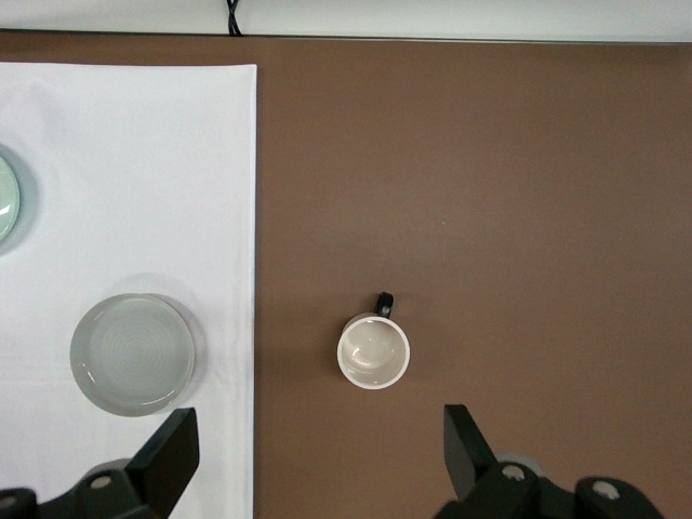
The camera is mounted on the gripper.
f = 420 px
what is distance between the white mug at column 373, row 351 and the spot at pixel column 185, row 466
50.9 cm
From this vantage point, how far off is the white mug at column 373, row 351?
63.3 cm
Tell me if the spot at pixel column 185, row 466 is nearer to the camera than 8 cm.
no
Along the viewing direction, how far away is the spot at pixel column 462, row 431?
12.6 cm
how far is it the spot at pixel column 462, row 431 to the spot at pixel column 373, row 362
51.6 cm
